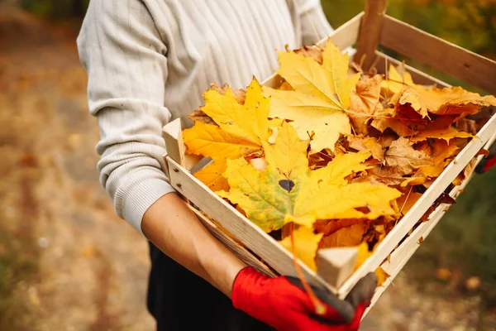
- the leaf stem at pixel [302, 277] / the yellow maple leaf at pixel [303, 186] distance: 5.0 inches.
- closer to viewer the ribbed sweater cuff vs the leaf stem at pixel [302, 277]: The leaf stem.
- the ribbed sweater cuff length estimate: 3.1 inches.
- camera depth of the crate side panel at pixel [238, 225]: 32.2 inches.
